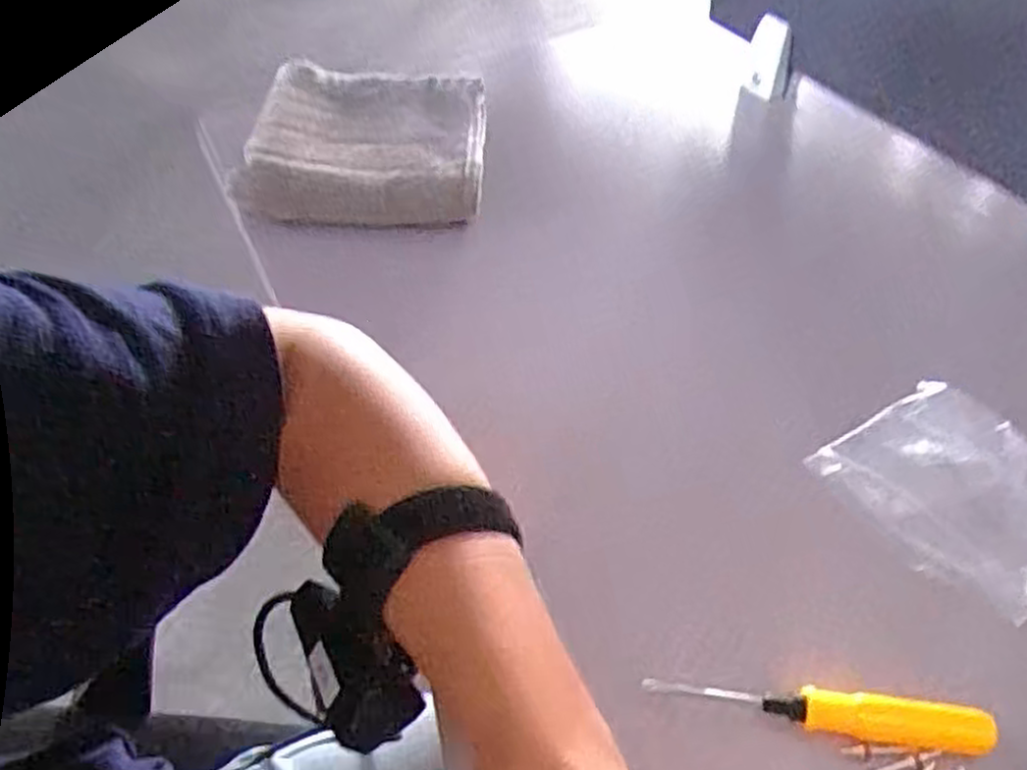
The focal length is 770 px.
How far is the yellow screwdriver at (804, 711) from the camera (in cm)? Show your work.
Edge pixels: (642, 687), (998, 737)
Actual size across the line of sight ≈ 13.8 cm
Apparent size = √((998 - 642)² + (737 - 687)²) = 359 px
Depth = focal length × actual size / apparent size = 770 × 13.8 / 359 = 29.6 cm
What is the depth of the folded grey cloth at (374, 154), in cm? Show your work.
Edge pixels: (243, 145), (484, 170)
Actual size across the line of sight ≈ 18.3 cm
Apparent size = √((484 - 243)² + (170 - 145)²) = 242 px
Depth = focal length × actual size / apparent size = 770 × 18.3 / 242 = 58.2 cm
